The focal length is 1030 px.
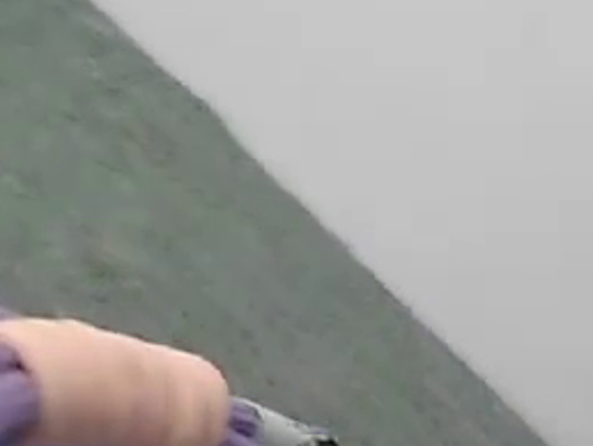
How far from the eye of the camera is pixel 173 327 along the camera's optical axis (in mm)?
446

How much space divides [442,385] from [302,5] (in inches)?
7.78

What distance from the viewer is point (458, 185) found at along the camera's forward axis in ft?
1.613

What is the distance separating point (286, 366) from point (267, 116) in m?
0.150

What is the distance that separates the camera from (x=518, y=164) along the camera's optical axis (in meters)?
0.469

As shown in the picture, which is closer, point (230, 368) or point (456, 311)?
point (230, 368)

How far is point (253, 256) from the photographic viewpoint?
0.501 metres

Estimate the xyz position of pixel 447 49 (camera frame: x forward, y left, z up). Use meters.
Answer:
(0.475, -0.069, 0.080)

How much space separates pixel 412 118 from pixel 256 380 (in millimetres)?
148

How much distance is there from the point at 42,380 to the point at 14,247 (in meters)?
0.323

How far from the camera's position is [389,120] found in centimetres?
50.5

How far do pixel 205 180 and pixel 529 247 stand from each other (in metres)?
0.164

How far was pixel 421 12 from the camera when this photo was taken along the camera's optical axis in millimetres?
477

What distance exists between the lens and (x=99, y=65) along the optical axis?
1.820 feet

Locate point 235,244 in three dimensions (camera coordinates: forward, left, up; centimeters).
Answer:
(50.1, 2.9, -1.1)

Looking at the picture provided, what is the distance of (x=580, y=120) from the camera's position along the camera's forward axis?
1.458 feet

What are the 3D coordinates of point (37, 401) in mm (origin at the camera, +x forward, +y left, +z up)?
(127, 30, -21)

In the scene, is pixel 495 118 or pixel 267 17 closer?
pixel 495 118

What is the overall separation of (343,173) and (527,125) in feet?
0.354

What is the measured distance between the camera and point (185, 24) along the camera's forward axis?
1.853 feet
